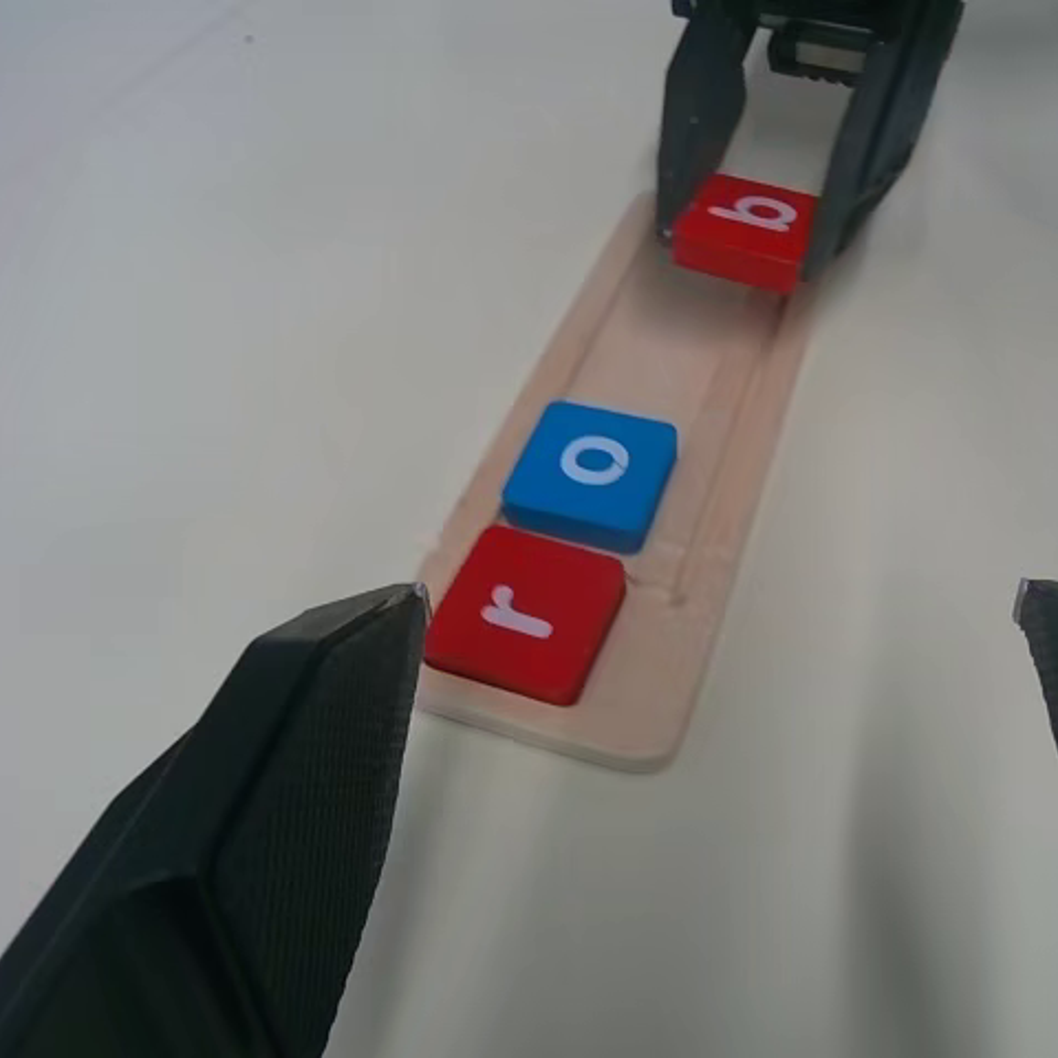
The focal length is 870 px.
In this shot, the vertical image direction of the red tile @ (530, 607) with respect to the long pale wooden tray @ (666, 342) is down.
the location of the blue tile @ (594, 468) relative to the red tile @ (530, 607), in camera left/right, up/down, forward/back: 0.5 inches right, 1.1 inches up and 0.7 inches forward
